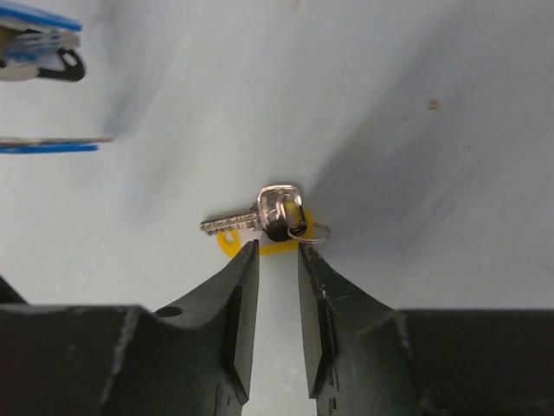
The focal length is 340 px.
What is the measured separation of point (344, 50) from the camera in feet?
0.440

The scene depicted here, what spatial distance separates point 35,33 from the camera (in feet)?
0.428

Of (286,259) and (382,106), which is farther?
(286,259)

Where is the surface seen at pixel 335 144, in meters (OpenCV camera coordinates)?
(0.023, -0.028, 0.143)

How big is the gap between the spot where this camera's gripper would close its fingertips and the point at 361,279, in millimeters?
40

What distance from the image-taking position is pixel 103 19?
0.542ft

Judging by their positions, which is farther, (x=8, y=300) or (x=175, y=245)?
(x=8, y=300)

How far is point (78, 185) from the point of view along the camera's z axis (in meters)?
0.194

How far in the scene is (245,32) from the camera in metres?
0.145

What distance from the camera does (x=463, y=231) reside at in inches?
5.31

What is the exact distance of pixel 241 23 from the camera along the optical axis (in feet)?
0.474

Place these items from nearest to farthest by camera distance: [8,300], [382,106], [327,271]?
1. [327,271]
2. [382,106]
3. [8,300]

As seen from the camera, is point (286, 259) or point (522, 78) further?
point (286, 259)

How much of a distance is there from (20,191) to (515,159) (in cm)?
26.7

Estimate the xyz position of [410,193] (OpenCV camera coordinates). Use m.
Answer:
(0.053, -0.007, 0.138)

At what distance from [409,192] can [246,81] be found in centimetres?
8.5

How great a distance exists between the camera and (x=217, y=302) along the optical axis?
0.082 meters

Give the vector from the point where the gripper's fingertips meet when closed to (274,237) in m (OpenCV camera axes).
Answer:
(-0.002, -0.005, 0.005)

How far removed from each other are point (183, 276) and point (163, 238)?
0.023m

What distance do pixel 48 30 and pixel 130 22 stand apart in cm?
3.9

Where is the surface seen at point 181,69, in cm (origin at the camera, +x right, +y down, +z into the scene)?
(-4.7, -6.6, 15.8)

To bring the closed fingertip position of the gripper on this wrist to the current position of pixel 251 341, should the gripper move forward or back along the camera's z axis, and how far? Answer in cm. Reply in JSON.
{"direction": "back", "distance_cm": 4.0}

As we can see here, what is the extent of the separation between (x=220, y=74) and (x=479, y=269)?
0.139 m

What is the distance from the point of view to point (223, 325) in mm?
62

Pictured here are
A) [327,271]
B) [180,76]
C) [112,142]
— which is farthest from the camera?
[112,142]

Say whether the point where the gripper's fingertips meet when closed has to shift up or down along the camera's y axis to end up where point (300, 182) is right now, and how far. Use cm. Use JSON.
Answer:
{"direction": "up", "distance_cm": 2.9}

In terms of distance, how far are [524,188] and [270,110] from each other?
0.343ft
